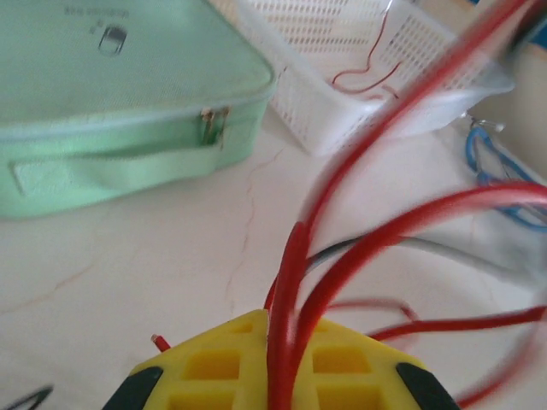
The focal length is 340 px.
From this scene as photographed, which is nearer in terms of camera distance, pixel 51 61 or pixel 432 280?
pixel 51 61

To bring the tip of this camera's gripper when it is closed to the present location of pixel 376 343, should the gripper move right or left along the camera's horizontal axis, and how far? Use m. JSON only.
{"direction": "right", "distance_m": 0.020}

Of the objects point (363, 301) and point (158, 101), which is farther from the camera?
point (363, 301)

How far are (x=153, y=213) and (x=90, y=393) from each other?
0.138 metres

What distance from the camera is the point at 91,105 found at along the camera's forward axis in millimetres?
224

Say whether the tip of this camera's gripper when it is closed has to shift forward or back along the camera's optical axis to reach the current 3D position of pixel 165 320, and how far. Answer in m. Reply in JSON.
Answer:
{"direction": "forward", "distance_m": 0.143}

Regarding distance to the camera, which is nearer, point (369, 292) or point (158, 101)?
point (158, 101)

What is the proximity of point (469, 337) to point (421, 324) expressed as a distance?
0.049m

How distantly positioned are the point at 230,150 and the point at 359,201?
0.153 meters

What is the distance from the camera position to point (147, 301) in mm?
241

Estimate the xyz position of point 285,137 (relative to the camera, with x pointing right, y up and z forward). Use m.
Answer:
(0.013, 0.080, 0.403)

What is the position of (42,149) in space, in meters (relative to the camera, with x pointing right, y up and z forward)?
(-0.146, 0.034, 0.210)

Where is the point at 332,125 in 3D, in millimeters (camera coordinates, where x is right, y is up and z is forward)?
(57, 77, 325)

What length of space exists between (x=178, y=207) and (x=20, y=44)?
16.3 centimetres

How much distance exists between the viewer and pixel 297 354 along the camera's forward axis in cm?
6.6

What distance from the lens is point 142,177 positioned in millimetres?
260

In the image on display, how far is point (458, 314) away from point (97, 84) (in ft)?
1.194

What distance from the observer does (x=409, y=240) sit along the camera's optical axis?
35.7cm

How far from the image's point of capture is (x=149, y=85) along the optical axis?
0.837 feet

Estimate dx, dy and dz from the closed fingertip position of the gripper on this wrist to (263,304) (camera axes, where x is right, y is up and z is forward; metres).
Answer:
(-0.010, -0.044, 0.171)

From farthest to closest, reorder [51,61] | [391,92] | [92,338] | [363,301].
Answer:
1. [391,92]
2. [363,301]
3. [51,61]
4. [92,338]

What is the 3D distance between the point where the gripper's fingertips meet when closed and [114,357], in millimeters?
171

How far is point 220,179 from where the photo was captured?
33.3 centimetres

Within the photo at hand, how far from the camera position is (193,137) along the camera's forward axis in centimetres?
27.1

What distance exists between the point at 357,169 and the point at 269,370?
361 millimetres

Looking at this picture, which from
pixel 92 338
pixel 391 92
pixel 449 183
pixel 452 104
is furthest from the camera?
pixel 391 92

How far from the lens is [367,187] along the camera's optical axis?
15.37 inches
